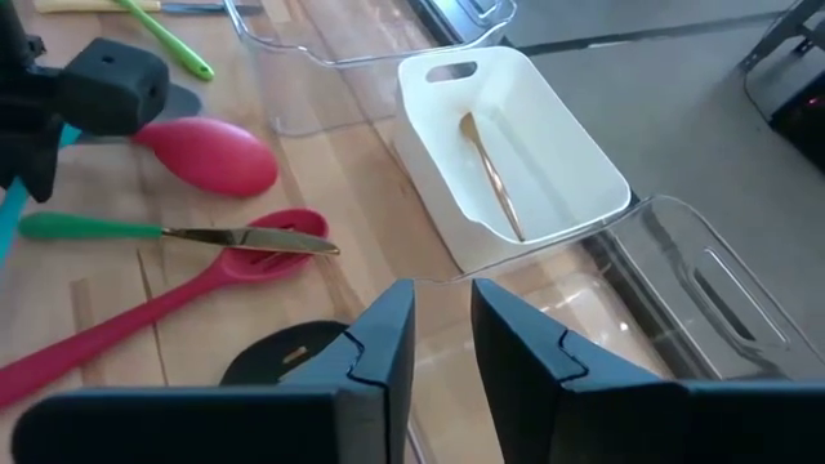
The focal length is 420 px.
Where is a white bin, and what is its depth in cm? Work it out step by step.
Pixel: (565, 184)
Edge pixels: (416, 186), (565, 108)
Span in pixels = √((565 - 416)² + (186 - 108)²) = 168 px
Physical span ≈ 15.1 cm
Distance = focal length × physical span / span in pixels = 420 × 15.1 / 168 = 37.8 cm
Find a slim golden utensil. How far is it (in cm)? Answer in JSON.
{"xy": [468, 121], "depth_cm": 43.9}
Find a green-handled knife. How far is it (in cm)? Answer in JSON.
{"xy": [44, 226], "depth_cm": 30.0}
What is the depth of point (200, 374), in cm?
27.9
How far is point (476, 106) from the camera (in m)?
0.446
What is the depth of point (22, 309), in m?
0.277
